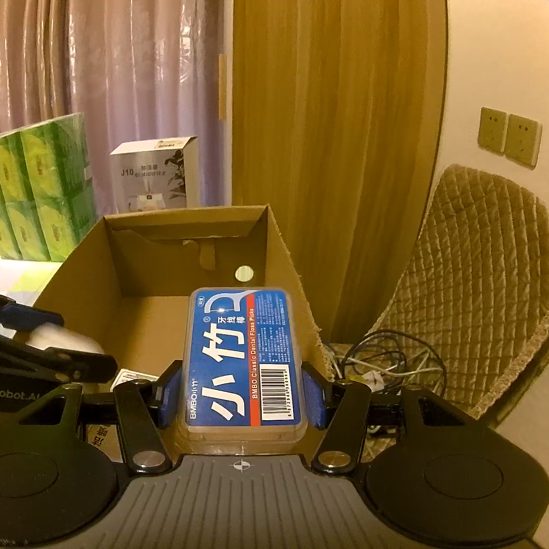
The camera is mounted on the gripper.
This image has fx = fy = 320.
Input: Give your best guess for how wide the blue label is. Answer in m. No need to be exact. Answer in JSON.
Output: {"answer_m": 0.04}
Input: How far does the camera sit from the box at pixel (x=156, y=174)? Answer in m. No need to be exact. Answer in JSON.
Output: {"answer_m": 0.49}
Input: How far is the blue label from me, looking through this camera? Answer in m. No need to be exact. Answer in JSON.
Output: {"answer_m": 0.12}
